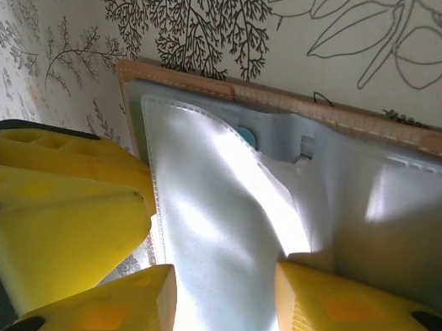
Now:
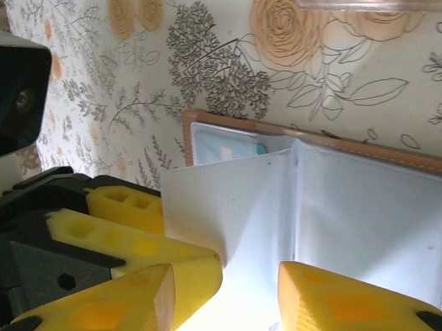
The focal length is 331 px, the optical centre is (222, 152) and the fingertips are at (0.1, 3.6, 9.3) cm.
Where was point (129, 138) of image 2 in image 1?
[68, 102]
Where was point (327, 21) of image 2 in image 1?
out of view
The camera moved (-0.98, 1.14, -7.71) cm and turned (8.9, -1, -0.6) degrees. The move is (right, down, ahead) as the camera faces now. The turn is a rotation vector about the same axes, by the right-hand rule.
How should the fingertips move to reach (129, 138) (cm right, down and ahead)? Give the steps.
Same point in image 1: (68, 102)
Lens distortion: small
Without the rotation = (68, 102) rotated by (-8.9, 1, 0.6) degrees = (77, 152)
Shift in x = 77 - 129 = -52 px
Pixels from centre = 77 - 222 = -145 px
Depth = (focal length * move right - pixels from centre * move ahead) / shift = (331 * (-0.98) - (-145) * (-7.71)) / (-52) = (-324.38 - 1117.95) / (-52) = -1442.33 / (-52) = 27.7 cm
Right of the camera = (x - centre x) * depth / focal length = (129 - 222) * 27.7 / 331 = -7.8 cm
Down from the camera = (y - centre y) * depth / focal length = (138 - 152) * 27.7 / 331 = -1.2 cm
From the fingertips = (right, down, depth) - fingertips = (-7.8, -1.2, 27.7) - (0.1, 3.6, 9.3) = (-7.9, -4.8, 18.4) cm
Between the fingers? no
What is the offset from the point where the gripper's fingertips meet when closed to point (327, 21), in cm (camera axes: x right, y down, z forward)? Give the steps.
Same point in image 1: out of view, so can't triangulate
Depth by eye: about 12.4 cm
Right of the camera = (x - centre x) * depth / focal length = (327 - 222) * 12.4 / 331 = 3.9 cm
Down from the camera = (y - centre y) * depth / focal length = (21 - 152) * 12.4 / 331 = -4.9 cm
From the fingertips = (right, down, depth) - fingertips = (3.9, -4.9, 12.4) - (0.1, 3.6, 9.3) = (3.8, -8.5, 3.1) cm
Between the fingers? no
